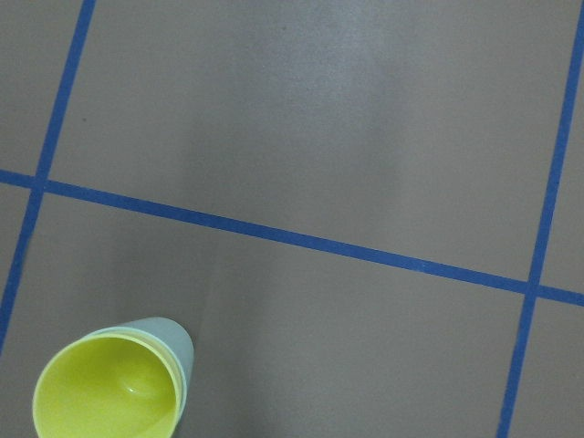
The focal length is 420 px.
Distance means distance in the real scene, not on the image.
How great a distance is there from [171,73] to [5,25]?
0.135 metres

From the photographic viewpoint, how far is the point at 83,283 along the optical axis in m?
0.325

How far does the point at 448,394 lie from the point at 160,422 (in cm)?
22.1

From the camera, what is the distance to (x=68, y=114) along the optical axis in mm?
330

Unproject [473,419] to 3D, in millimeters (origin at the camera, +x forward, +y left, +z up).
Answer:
(337, -145, -162)

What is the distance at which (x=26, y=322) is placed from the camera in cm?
32.1

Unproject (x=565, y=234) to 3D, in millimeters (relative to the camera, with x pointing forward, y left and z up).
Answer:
(347, -226, -14)

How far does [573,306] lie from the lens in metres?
0.345

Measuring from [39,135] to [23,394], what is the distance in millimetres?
199

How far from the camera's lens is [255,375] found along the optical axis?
0.329 meters

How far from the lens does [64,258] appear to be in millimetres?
325

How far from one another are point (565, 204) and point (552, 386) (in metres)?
0.149

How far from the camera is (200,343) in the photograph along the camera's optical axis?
32.7cm

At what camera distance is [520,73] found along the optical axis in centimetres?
35.0

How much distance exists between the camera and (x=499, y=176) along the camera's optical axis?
13.62 inches

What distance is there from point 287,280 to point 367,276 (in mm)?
64

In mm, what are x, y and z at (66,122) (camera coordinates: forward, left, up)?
(330, 177, 74)

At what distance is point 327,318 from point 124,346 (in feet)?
0.510
